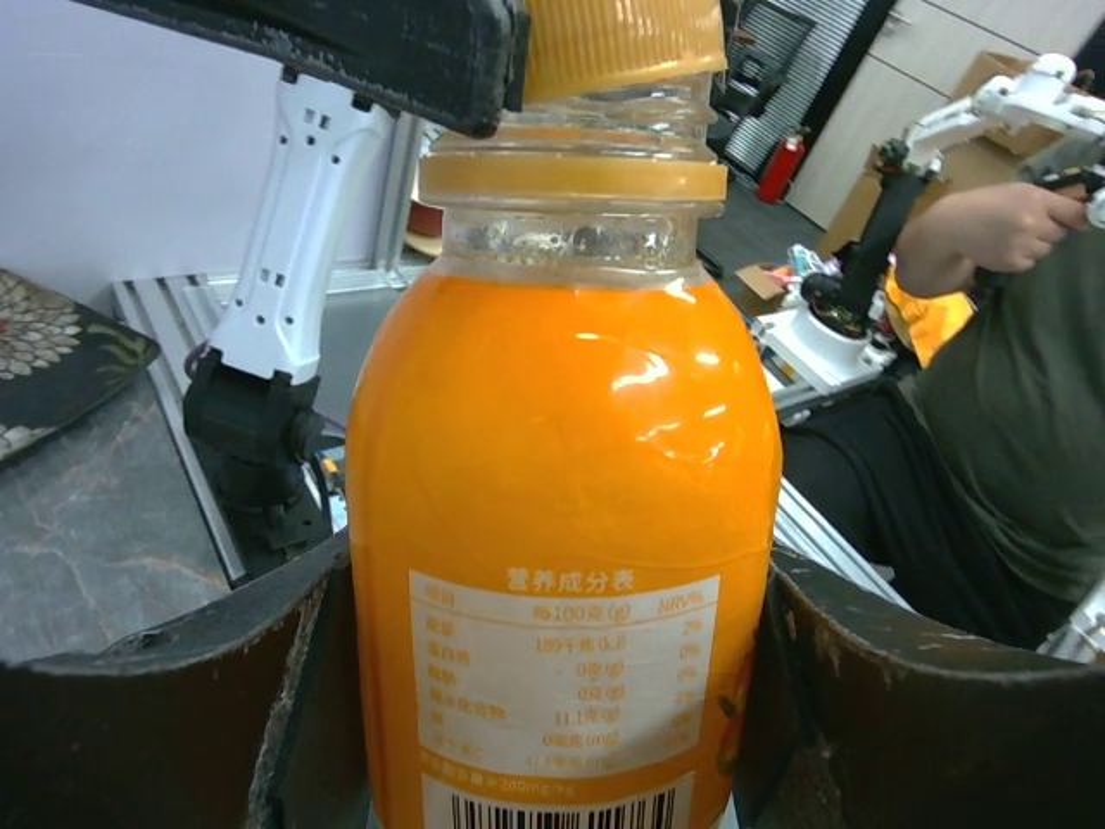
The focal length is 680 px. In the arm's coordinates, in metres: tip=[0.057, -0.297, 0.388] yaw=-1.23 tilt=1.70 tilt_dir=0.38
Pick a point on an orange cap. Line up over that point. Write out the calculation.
Orange cap: pixel (589, 44)
Spot straight below the gripper: below the picture
Gap right in the picture ≈ -0.022 m
Gap up in the picture ≈ -0.017 m (measured in the arm's xy plane; from this camera angle, the point appears above the landing spot)
Picture right, in the arm's axes = (cos(yaw), sin(yaw)) = (cos(-1.23), sin(-1.23)) = (0.334, -0.942)
Picture up, in the arm's axes = (-sin(yaw), cos(yaw)) = (0.942, 0.334)
Move = gap right × picture right + gap up × picture up = -0.022 × (0.334, -0.942) + (-0.017) × (0.942, 0.334) = (-0.023, 0.015) m
Target = tip + move = (0.057, -0.297) + (-0.023, 0.015) = (0.034, -0.282) m
Distance to move = √((-0.023)² + 0.015²) = 0.027 m
Lined up before the move (within 0.02 m)? 0.027 ≥ 0.02, so no
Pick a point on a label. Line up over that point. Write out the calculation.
Label: pixel (549, 686)
Spot straight below the gripper: below the picture
Gap right in the picture ≈ -0.010 m
Gap up in the picture ≈ -0.061 m (measured in the arm's xy plane; from this camera angle, the point appears above the landing spot)
Picture right, in the arm's axes = (cos(yaw), sin(yaw)) = (cos(-1.23), sin(-1.23)) = (0.334, -0.942)
Picture up, in the arm's axes = (-sin(yaw), cos(yaw)) = (0.942, 0.334)
Move = gap right × picture right + gap up × picture up = -0.010 × (0.334, -0.942) + (-0.061) × (0.942, 0.334) = (-0.061, -0.011) m
Target = tip + move = (0.057, -0.297) + (-0.061, -0.011) = (-0.004, -0.308) m
Distance to move = √((-0.061)² + (-0.011)²) = 0.062 m
Lined up before the move (within 0.02 m)? 0.062 ≥ 0.02, so no
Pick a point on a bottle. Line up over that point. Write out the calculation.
Bottle: pixel (565, 458)
Spot straight below the gripper: below the picture
Gap right in the picture ≈ -0.015 m
Gap up in the picture ≈ -0.047 m (measured in the arm's xy plane; from this camera angle, the point appears above the landing spot)
Picture right, in the arm's axes = (cos(yaw), sin(yaw)) = (cos(-1.23), sin(-1.23)) = (0.334, -0.942)
Picture up, in the arm's axes = (-sin(yaw), cos(yaw)) = (0.942, 0.334)
Move = gap right × picture right + gap up × picture up = -0.015 × (0.334, -0.942) + (-0.047) × (0.942, 0.334) = (-0.049, -0.002) m
Target = tip + move = (0.057, -0.297) + (-0.049, -0.002) = (0.008, -0.299) m
Distance to move = √((-0.049)² + (-0.002)²) = 0.049 m
Lined up before the move (within 0.02 m)? 0.049 ≥ 0.02, so no
